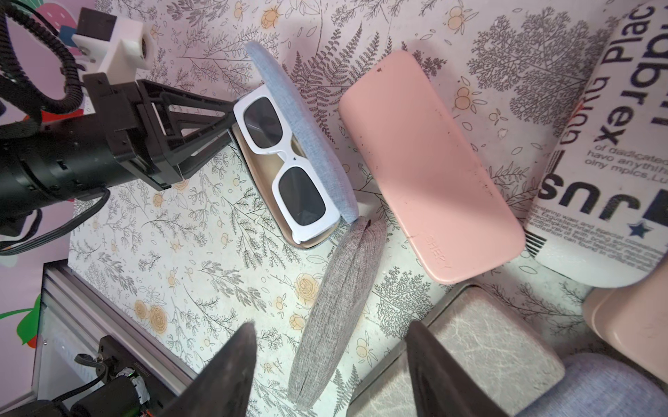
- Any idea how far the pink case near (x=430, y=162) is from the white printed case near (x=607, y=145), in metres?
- ~0.098 m
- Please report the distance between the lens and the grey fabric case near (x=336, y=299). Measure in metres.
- ~0.192 m
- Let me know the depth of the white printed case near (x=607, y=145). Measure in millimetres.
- ~139 mm
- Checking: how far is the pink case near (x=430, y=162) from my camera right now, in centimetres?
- ~17.4 cm
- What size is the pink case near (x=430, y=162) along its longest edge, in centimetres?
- ~16.6 cm
